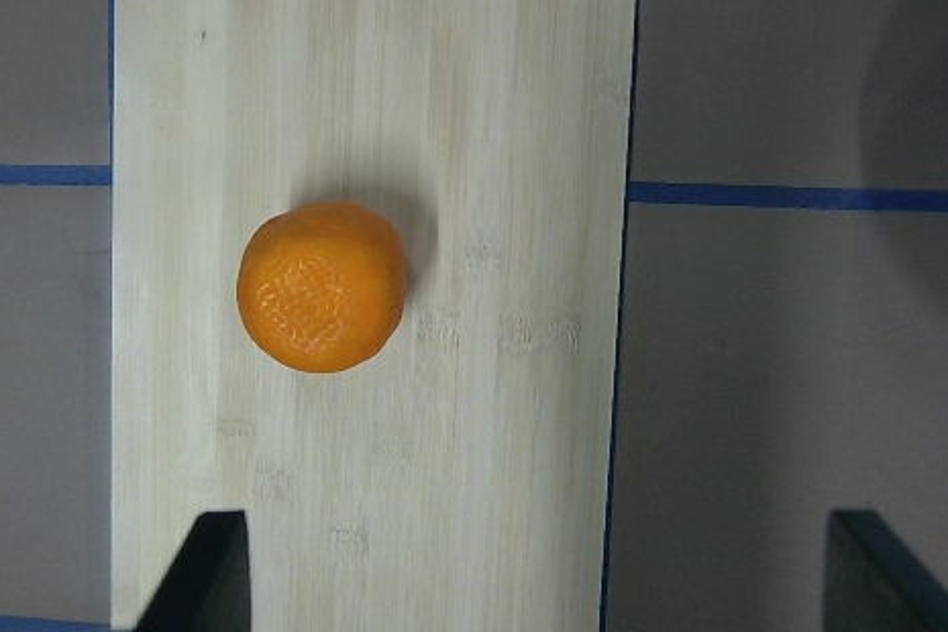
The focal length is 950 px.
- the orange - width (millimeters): 69
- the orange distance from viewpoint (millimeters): 380
